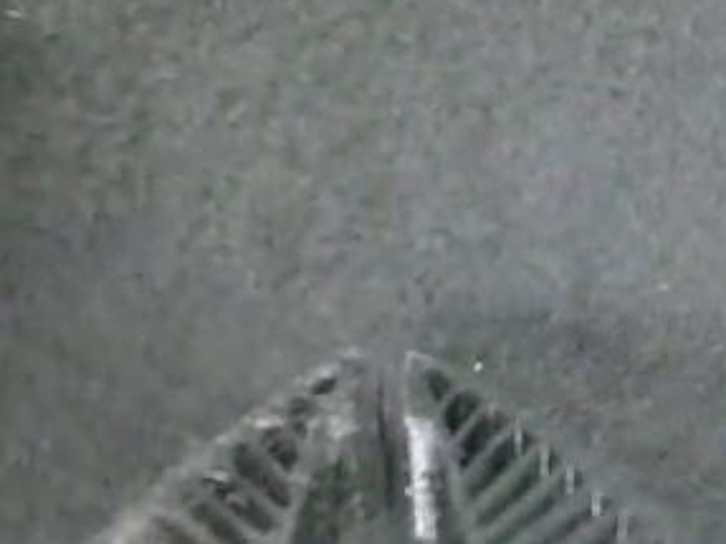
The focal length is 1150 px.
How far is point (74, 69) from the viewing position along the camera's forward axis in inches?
5.49

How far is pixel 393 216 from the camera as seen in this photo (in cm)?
14.0

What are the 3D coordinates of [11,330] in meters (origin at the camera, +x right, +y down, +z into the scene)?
(-0.041, 0.007, 0.140)

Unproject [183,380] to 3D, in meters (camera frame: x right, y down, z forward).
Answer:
(-0.021, 0.013, 0.140)

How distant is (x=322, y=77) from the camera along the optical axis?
140 mm

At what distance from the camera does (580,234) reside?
140 mm

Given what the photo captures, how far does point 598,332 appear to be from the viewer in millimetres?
140

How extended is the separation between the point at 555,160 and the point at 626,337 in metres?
0.024

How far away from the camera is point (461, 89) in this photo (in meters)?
0.140

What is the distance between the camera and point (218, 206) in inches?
5.51

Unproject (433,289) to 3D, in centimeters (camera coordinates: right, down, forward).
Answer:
(0.9, 0.2, 14.0)

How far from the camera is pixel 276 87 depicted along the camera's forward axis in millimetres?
140

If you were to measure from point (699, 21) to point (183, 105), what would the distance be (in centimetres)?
6.4

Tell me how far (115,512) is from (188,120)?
47 mm

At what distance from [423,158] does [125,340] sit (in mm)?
42

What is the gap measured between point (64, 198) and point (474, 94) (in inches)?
1.98

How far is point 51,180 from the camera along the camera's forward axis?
0.458ft
